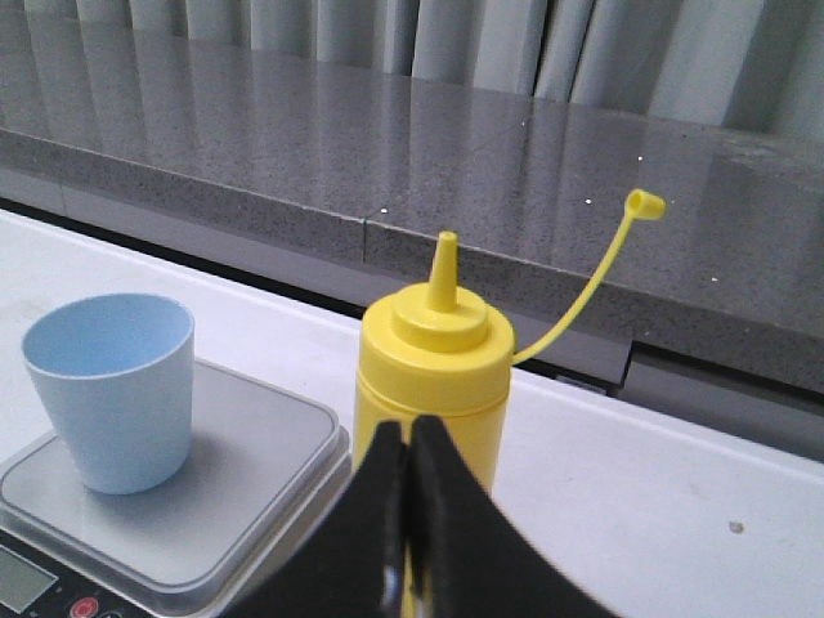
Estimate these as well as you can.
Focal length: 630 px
[request] wondering how long the cup is
[reply] Approximately 10.1 cm.
[request] From the camera, how far is the cup?
[reply] Approximately 27.9 cm.
[request] What's the distance from my viewpoint to the bottle?
[reply] Approximately 22.6 cm.
